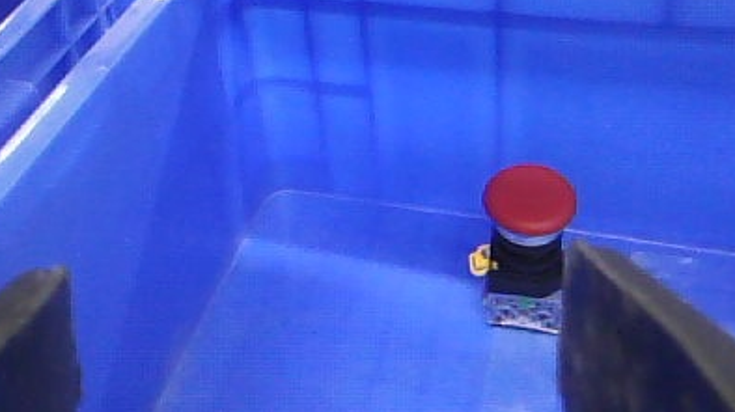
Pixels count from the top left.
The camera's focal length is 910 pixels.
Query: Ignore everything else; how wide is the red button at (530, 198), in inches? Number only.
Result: 1.4
